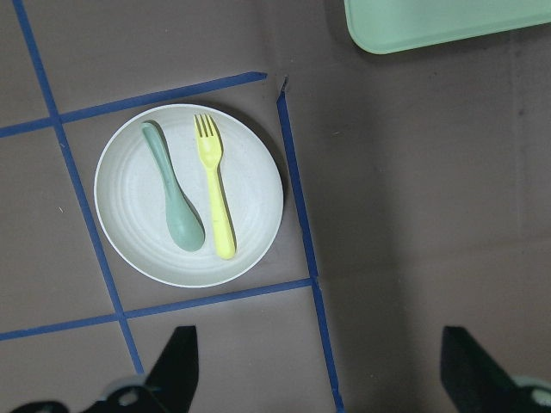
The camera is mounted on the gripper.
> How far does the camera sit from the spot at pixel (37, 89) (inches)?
16.5 inches
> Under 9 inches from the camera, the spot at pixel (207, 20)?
no
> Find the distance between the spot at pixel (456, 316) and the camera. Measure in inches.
18.7 inches
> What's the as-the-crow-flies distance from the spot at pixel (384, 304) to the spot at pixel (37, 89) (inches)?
17.8 inches
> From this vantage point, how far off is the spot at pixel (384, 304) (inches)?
18.7 inches
